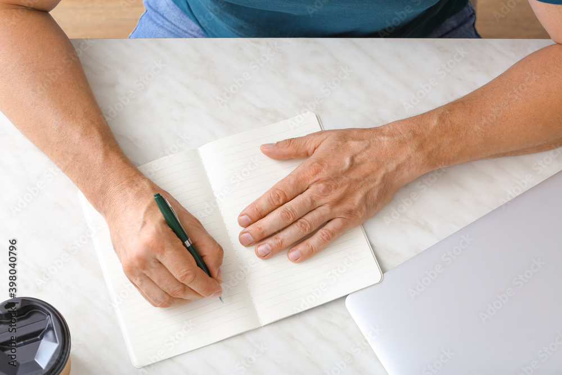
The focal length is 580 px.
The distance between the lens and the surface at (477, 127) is 671 millimetres.
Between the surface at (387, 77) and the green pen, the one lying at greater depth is the surface at (387, 77).
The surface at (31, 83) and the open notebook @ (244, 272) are 318 millimetres apart.
